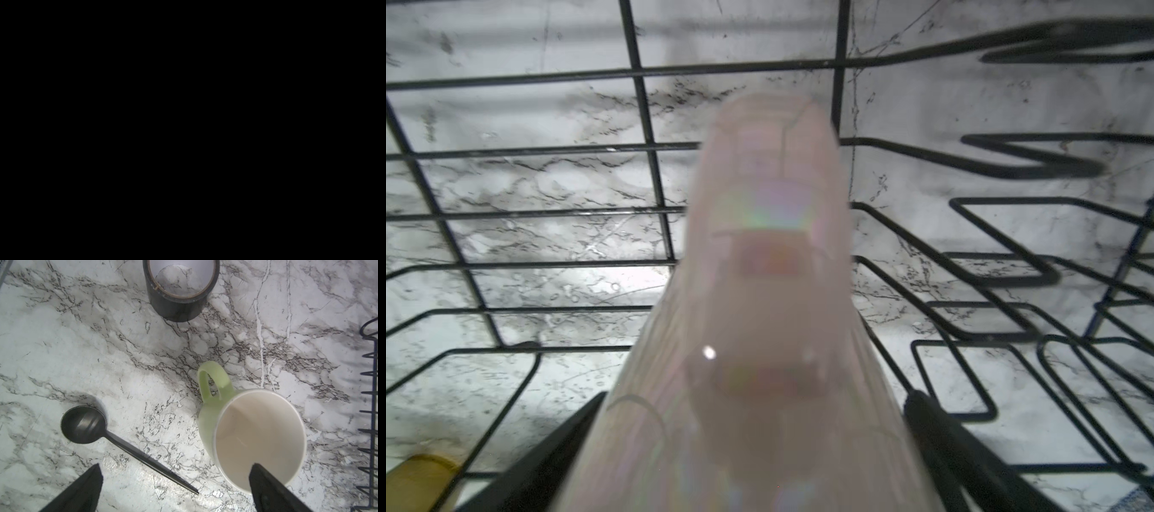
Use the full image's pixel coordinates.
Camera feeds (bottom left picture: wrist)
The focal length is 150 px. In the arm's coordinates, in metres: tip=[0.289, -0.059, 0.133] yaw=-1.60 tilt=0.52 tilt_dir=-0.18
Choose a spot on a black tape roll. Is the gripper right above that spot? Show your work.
Black tape roll: at (180, 281)
Where the gripper would land: (165, 427)
Offset right in the image ≈ 0.023 m
Offset up in the image ≈ 0.206 m
Image right, in the arm's axes = (cos(yaw), sin(yaw)) = (cos(-1.60), sin(-1.60)) = (-0.029, -1.000)
Image up, in the arm's axes = (-sin(yaw), cos(yaw)) = (1.000, -0.029)
Move = offset right × image right + offset up × image up = 0.023 × (-0.029, -1.000) + 0.206 × (1.000, -0.029) = (0.205, -0.029) m
Goal = tip + move = (0.289, -0.059) + (0.205, -0.029) = (0.494, -0.088) m
Length of the move = √(0.205² + (-0.029)²) = 0.207 m
Lined up (within 0.02 m)? 0.207 ≥ 0.02, so no
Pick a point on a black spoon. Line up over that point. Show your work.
Black spoon: at (84, 424)
Where the gripper would land: (165, 427)
Offset right in the image ≈ -0.104 m
Offset up in the image ≈ 0.011 m
Image right, in the arm's axes = (cos(yaw), sin(yaw)) = (cos(-1.60), sin(-1.60)) = (-0.029, -1.000)
Image up, in the arm's axes = (-sin(yaw), cos(yaw)) = (1.000, -0.029)
Move = offset right × image right + offset up × image up = -0.104 × (-0.029, -1.000) + 0.011 × (1.000, -0.029) = (0.014, 0.104) m
Goal = tip + move = (0.289, -0.059) + (0.014, 0.104) = (0.303, 0.045) m
Length of the move = √(0.014² + 0.104²) = 0.105 m
Lined up already (within 0.02 m)? 0.105 ≥ 0.02, so no
